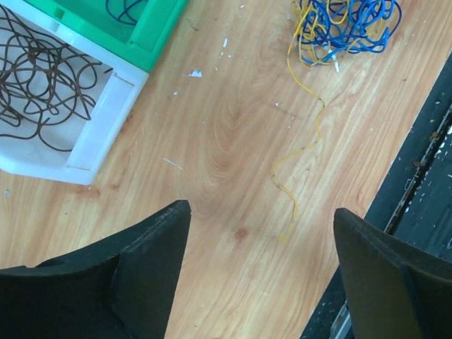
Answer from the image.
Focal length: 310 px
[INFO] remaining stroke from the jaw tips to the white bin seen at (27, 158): 3.1 inches.
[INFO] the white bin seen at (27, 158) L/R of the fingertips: Left.
